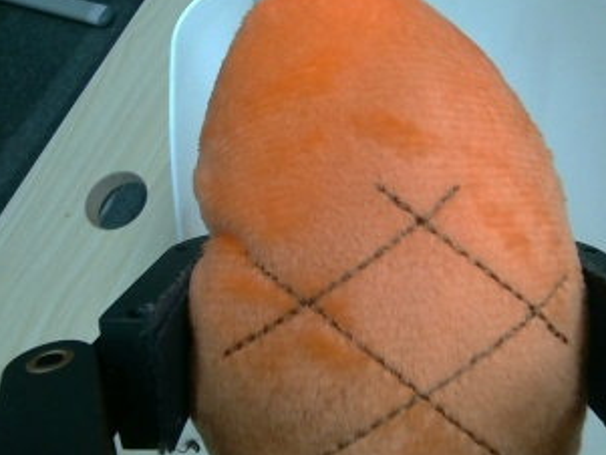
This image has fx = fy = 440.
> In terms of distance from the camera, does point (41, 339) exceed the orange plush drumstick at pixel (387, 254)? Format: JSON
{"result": true}
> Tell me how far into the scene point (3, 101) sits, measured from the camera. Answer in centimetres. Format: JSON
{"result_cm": 137.1}
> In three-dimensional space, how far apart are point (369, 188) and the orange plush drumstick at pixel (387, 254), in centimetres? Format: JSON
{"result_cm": 1.0}
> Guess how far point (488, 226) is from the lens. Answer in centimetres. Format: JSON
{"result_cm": 6.2}
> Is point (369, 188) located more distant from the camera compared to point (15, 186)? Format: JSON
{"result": false}
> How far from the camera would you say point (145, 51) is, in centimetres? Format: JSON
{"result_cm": 40.1}
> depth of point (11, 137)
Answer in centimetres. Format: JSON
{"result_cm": 131.5}
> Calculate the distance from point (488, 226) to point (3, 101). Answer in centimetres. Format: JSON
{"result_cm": 163.7}
